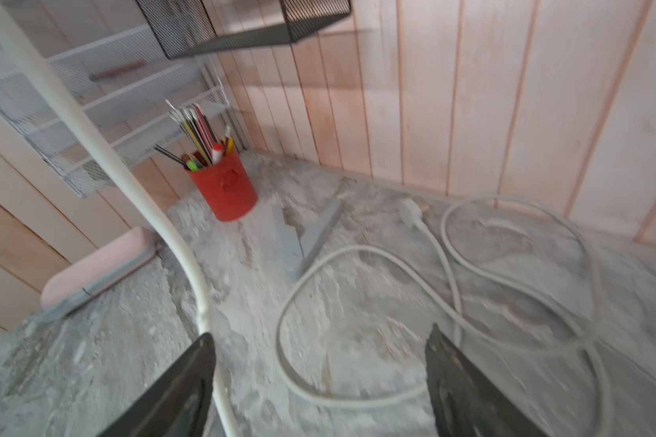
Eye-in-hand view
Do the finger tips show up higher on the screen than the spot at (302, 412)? Yes.
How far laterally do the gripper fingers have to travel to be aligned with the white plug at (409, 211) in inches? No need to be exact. 5 inches to the right.
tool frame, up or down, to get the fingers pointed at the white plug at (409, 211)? Down.
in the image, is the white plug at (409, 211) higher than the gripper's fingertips Yes.
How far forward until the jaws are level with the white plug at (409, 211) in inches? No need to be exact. 10 inches.
